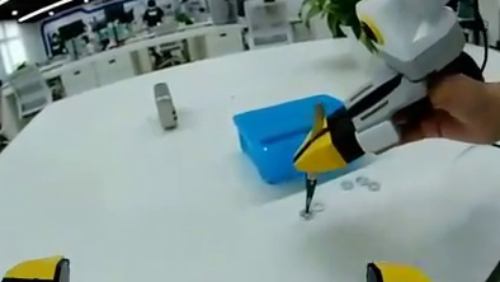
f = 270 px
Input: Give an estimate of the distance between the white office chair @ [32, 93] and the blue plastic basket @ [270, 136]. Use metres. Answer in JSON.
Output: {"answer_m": 2.916}
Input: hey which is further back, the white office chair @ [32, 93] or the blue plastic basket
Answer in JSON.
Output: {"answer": "white office chair"}
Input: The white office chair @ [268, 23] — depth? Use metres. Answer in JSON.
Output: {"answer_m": 2.790}
